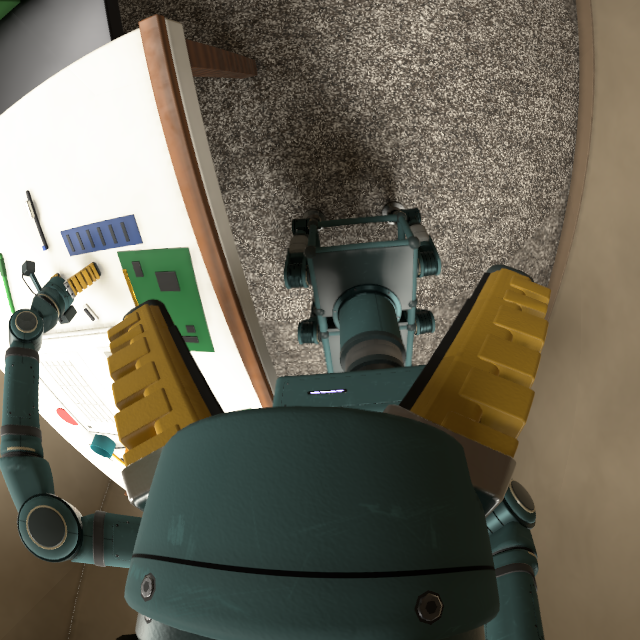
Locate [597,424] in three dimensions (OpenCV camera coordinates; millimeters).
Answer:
(1194, 450, 1031)

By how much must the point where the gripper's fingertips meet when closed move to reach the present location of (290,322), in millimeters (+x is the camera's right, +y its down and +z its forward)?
(-145, 14, 1505)

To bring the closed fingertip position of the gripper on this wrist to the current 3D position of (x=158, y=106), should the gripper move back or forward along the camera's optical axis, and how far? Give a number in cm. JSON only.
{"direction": "forward", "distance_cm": 25.2}

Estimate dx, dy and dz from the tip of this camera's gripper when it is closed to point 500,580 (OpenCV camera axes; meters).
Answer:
(0.223, 0.324, 0.161)

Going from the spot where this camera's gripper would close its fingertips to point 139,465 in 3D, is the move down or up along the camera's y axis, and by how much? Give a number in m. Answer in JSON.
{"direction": "down", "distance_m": 0.032}

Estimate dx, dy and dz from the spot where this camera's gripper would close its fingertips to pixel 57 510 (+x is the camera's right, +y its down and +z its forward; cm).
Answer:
(-34.6, 25.2, 17.1)

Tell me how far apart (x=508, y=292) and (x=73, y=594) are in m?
4.04

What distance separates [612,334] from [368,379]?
3.737 ft

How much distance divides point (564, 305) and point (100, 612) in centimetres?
430.4

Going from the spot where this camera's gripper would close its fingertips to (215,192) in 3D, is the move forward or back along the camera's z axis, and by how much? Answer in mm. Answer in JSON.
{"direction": "forward", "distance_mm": 405}

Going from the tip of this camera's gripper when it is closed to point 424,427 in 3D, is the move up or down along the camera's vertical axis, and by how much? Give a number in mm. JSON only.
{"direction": "down", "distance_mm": 19}

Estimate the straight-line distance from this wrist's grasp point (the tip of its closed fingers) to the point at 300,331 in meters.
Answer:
0.98

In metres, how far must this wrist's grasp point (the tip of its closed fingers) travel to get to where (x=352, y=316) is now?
0.71

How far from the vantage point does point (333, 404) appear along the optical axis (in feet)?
1.74

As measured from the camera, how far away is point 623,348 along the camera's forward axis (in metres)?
0.89

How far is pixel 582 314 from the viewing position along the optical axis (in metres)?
1.16

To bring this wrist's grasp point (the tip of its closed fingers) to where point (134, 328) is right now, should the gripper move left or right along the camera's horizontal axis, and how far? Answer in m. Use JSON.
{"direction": "left", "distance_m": 0.062}

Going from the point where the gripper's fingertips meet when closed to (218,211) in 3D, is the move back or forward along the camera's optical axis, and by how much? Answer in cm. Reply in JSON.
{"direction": "forward", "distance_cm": 41.7}

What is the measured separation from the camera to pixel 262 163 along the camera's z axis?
1134 millimetres

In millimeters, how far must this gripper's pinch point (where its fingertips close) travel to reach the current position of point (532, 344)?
71
